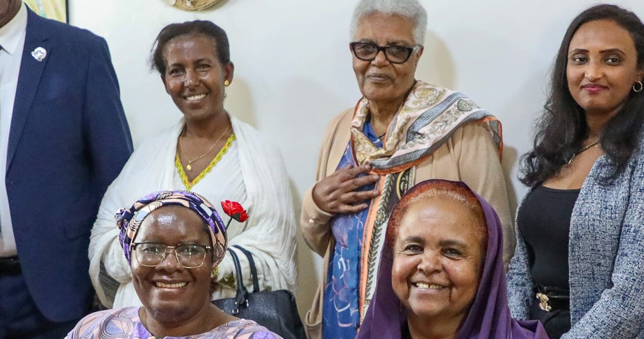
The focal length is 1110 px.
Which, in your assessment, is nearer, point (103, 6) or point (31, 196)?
point (31, 196)

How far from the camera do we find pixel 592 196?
297 cm

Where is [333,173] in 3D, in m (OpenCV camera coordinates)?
(0.04, 0.01, 3.38)

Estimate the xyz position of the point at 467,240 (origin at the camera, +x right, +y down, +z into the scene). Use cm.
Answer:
(31, 15, 232)

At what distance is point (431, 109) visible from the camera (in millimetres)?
3272

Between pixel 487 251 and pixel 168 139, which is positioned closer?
pixel 487 251

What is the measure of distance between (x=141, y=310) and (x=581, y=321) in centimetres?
113

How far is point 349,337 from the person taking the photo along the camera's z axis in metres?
3.27

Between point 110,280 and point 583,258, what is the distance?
146 centimetres

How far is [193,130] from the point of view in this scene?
361 cm

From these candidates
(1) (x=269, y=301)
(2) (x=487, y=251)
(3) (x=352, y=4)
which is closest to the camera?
(2) (x=487, y=251)

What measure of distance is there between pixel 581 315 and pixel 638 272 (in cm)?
21

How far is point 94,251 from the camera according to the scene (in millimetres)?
3485

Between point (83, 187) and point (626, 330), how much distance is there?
182 centimetres

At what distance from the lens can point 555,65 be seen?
321 centimetres

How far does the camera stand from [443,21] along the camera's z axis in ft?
12.4

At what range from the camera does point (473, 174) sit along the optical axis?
320 centimetres

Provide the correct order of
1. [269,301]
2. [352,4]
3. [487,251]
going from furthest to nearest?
1. [352,4]
2. [269,301]
3. [487,251]

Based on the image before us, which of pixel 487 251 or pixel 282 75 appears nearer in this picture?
pixel 487 251

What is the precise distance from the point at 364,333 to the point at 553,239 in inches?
35.6

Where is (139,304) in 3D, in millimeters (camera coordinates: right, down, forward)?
(-535, 397, 3258)

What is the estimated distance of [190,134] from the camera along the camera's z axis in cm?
362

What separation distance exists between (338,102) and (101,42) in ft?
2.89
